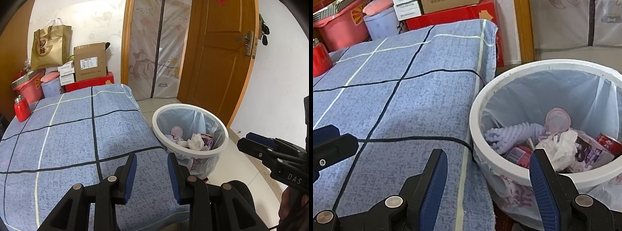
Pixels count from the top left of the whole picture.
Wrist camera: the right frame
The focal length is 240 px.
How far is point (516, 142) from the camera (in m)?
0.339
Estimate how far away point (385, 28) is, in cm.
99.1
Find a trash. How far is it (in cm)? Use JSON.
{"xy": [556, 146], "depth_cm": 28.8}
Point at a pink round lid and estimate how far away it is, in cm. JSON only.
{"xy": [557, 121], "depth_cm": 40.7}
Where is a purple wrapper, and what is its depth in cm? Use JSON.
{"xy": [591, 153], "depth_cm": 27.0}
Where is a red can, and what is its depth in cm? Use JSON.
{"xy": [611, 144], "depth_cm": 29.4}
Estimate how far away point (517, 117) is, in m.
0.410
